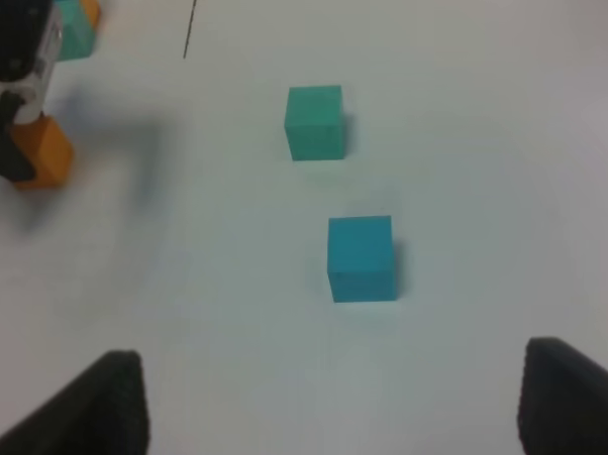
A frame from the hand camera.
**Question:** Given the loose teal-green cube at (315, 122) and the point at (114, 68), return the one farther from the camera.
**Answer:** point at (114, 68)

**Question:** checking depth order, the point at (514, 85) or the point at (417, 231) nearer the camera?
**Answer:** point at (417, 231)

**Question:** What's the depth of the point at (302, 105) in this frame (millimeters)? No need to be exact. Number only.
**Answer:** 436

